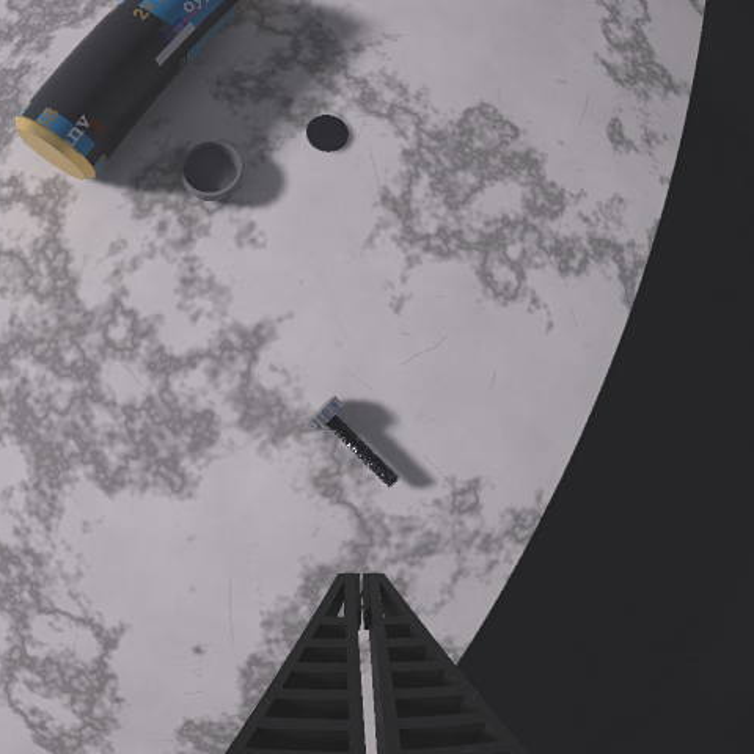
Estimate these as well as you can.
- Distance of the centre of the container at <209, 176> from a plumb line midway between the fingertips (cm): 17.8 cm
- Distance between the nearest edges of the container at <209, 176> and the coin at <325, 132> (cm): 4.0 cm
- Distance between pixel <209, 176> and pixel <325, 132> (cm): 6.7 cm
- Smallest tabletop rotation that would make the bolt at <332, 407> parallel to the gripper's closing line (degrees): 44°
